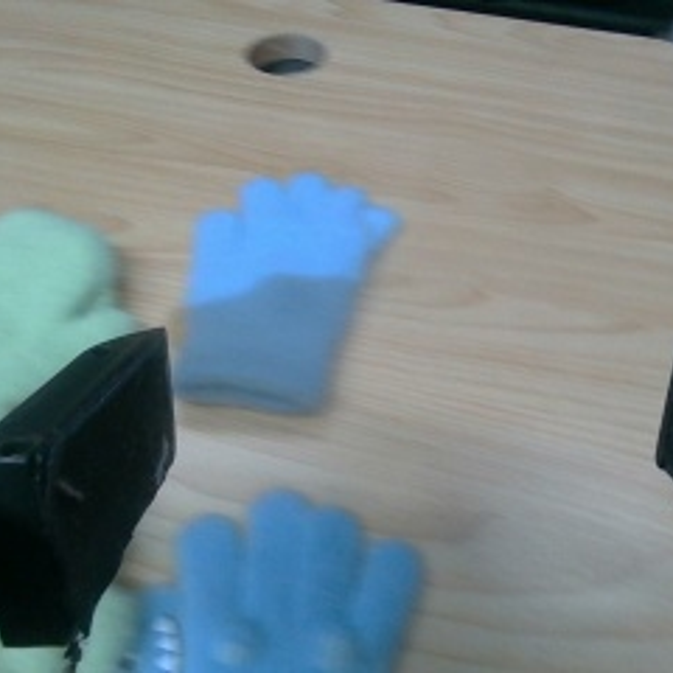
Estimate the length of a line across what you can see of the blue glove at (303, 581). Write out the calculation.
Real span ≈ 7.2 cm
Endpoints: (180, 581), (419, 581)
Span in pixels = 419 − 180 = 239 px
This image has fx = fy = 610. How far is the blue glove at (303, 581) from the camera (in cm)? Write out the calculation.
Distance = focal length × real span ÷ span in pixels = 610 × 7.2 ÷ 239 = 18.4 cm
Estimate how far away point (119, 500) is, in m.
0.08
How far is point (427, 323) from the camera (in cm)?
25.2
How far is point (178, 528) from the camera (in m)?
0.20
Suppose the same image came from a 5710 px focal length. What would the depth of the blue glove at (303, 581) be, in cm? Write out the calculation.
Distance = focal length × real span ÷ span in pixels = 5710 × 7.2 ÷ 239 = 172.0 cm
